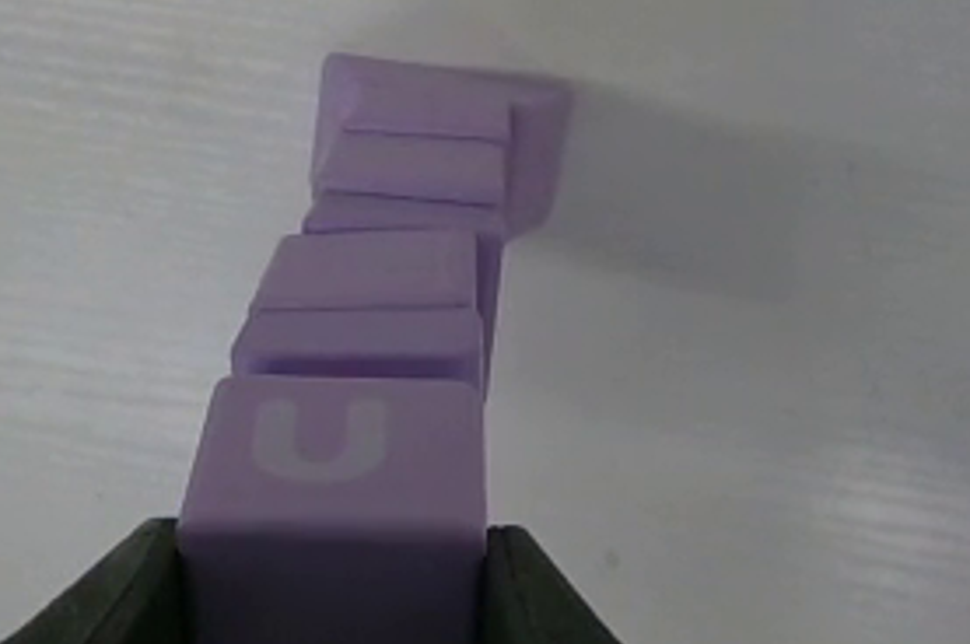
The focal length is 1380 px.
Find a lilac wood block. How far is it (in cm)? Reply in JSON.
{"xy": [362, 267], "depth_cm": 18.8}
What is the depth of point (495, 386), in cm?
32.0
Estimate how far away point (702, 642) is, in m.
0.343
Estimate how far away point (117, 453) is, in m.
0.334
